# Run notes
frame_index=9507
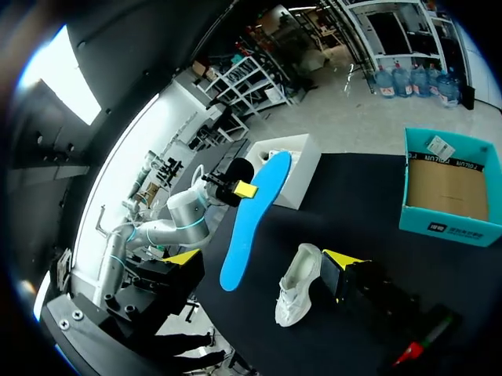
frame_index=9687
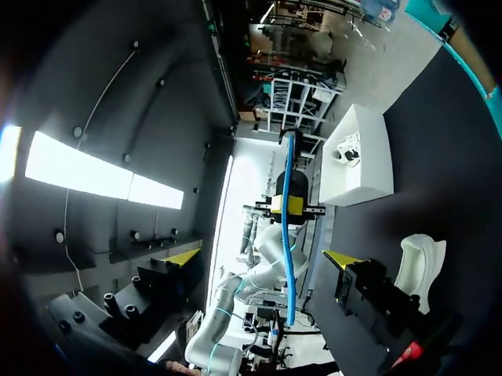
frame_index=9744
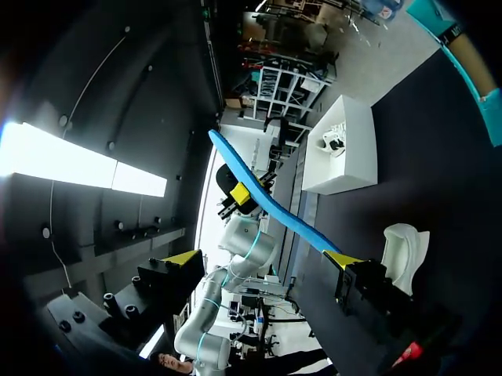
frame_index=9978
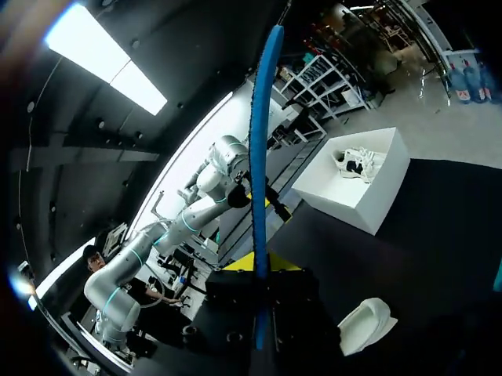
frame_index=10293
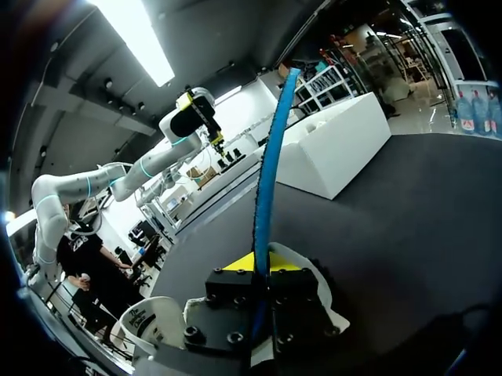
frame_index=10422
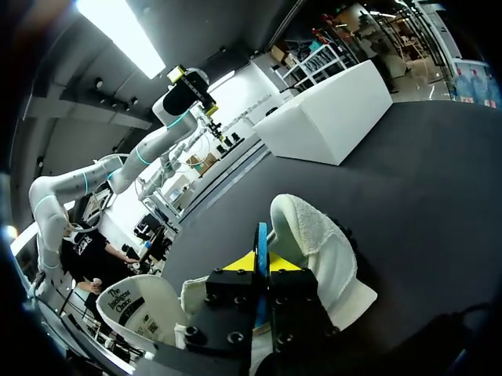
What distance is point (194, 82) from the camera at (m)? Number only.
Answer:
0.28
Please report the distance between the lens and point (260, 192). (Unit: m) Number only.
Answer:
0.46
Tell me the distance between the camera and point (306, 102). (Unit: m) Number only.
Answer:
0.24
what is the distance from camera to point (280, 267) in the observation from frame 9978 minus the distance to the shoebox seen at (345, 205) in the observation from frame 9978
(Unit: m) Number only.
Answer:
-0.28
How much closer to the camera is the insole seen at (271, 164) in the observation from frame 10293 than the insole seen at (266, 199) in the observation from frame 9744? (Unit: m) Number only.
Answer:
0.11
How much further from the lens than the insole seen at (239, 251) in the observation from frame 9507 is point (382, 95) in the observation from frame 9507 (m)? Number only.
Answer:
1.34
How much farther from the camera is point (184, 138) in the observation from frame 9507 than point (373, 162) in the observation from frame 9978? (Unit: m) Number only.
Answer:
3.19
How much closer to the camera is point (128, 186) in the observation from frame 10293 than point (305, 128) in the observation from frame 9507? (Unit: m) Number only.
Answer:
1.82
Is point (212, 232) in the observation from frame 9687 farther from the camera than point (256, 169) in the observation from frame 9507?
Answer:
Yes
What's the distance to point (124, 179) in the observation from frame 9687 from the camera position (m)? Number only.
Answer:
1.14
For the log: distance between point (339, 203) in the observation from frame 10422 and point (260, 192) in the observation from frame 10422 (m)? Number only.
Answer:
0.26
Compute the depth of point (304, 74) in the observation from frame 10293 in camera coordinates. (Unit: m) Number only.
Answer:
2.93
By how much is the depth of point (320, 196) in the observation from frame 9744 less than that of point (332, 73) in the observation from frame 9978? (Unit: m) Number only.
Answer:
1.84
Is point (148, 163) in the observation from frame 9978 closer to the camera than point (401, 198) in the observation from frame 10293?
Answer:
No
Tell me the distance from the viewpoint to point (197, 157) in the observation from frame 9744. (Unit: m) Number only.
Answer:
4.67
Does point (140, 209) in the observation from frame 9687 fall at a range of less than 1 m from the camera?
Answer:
No
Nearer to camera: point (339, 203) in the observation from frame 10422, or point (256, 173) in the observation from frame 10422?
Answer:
point (339, 203) in the observation from frame 10422
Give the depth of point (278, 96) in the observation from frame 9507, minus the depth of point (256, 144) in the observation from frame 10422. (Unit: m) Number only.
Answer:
1.78
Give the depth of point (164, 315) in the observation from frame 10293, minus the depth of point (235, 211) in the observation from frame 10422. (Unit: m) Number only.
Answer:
-0.40
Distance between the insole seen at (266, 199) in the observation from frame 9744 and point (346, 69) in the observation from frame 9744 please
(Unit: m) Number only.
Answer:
3.01
